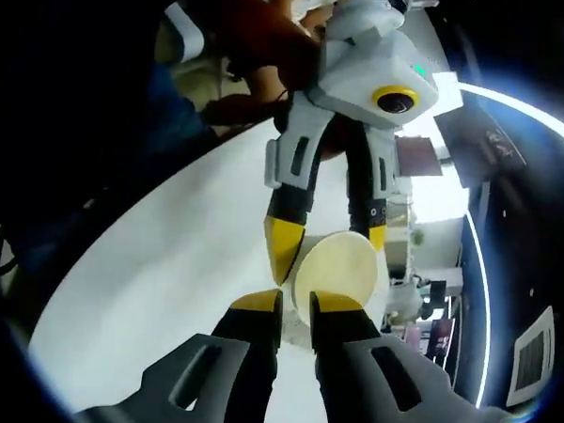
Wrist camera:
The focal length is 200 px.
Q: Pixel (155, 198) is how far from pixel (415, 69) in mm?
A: 222
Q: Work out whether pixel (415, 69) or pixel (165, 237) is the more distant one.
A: pixel (165, 237)
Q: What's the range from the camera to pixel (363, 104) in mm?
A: 104
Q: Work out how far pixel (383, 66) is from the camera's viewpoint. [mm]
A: 69
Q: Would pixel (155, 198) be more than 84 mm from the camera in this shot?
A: Yes.
